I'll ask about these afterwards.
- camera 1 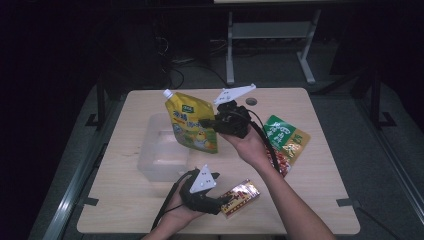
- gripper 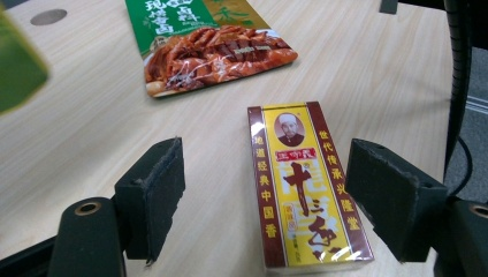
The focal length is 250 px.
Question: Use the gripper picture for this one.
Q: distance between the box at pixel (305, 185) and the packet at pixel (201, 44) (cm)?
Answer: 20.3 cm.

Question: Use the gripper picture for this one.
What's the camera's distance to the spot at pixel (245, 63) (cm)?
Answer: 26.4 cm.

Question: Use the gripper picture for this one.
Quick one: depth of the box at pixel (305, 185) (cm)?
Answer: 15.9 cm.

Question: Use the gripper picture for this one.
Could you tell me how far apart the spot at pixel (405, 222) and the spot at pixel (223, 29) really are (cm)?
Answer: 28.7 cm.

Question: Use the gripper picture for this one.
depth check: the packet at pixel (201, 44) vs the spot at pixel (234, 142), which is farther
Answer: The packet at pixel (201, 44).

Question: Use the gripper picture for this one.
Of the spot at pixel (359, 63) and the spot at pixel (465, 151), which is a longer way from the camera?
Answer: The spot at pixel (465, 151).

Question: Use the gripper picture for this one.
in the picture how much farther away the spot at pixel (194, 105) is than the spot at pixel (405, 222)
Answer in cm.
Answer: 17.0 cm.

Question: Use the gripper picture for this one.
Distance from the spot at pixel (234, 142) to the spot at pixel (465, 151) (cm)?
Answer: 108.5 cm.

